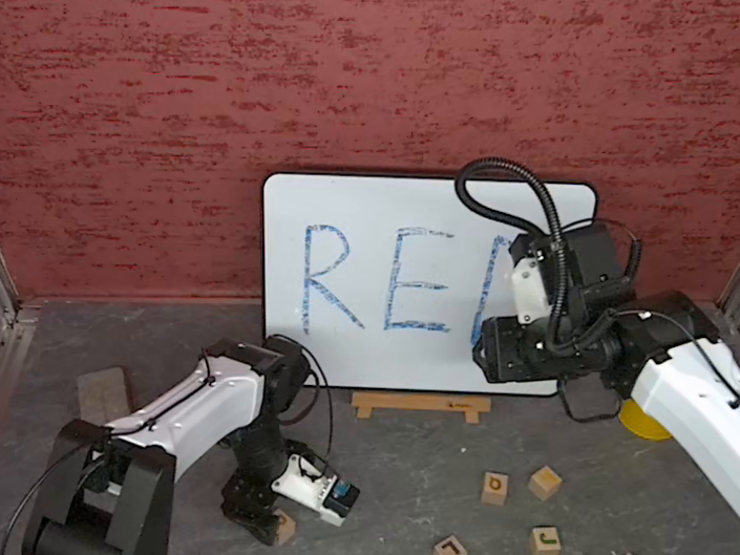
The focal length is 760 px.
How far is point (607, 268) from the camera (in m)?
0.637
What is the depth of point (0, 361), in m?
1.202
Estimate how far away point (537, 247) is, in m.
0.665
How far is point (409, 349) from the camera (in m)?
1.008
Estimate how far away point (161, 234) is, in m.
1.167
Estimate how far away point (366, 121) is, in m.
1.010
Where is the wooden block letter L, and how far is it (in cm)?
(448, 554), 92.8 cm
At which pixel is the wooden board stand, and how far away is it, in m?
(472, 407), 1.054 m
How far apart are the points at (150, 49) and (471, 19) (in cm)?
39.1
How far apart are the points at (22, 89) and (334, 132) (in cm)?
40.6
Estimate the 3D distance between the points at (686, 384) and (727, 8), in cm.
60.1
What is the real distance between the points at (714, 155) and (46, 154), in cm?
92.6
